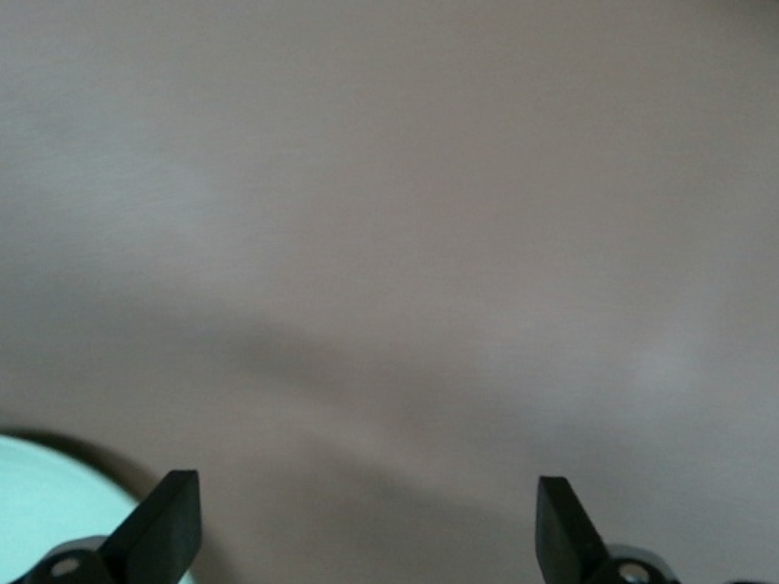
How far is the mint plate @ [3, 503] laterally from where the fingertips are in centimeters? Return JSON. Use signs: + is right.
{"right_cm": -15.6}
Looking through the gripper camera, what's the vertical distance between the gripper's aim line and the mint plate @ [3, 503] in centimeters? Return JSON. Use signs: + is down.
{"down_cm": 3.3}
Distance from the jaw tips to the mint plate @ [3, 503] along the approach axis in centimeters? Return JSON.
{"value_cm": 6.8}
